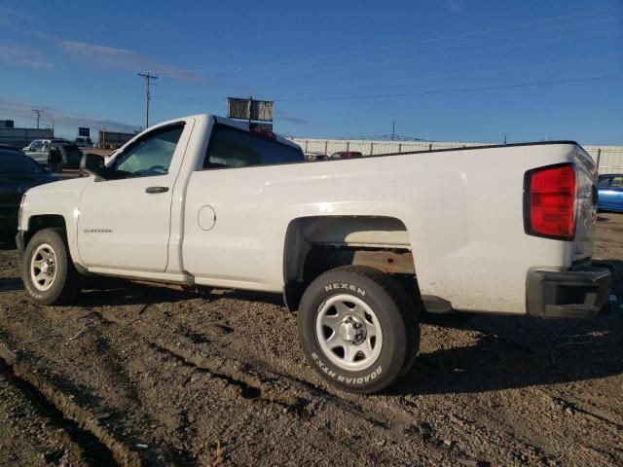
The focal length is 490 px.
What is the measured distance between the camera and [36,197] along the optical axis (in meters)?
5.27

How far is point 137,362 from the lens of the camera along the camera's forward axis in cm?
368

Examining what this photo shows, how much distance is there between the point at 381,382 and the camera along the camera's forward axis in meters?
3.03

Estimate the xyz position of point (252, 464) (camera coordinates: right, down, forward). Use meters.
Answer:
(-0.29, 1.13, 2.40)

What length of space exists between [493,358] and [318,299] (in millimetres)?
1633

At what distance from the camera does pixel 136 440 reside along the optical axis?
259cm

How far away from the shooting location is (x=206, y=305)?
5.27 meters

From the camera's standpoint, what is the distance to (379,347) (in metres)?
3.04

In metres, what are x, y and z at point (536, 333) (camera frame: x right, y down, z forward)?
(2.12, 0.94, 4.61)

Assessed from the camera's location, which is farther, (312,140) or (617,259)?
(312,140)

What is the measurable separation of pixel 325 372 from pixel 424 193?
1342 mm

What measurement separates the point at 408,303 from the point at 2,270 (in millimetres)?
6127

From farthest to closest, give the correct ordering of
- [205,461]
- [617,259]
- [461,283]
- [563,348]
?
[617,259]
[563,348]
[461,283]
[205,461]

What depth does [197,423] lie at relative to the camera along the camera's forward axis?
110 inches

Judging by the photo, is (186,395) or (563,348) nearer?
(186,395)

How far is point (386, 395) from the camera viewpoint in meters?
3.17

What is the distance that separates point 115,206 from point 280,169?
185 cm

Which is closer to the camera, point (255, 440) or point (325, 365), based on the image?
point (255, 440)

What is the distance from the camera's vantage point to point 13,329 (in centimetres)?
438

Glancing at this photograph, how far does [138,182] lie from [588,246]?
364 centimetres

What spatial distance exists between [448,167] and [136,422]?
232 cm

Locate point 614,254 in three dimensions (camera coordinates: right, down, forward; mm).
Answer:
(5607, 387, 9070)

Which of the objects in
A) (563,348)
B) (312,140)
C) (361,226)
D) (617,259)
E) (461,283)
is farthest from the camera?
(312,140)
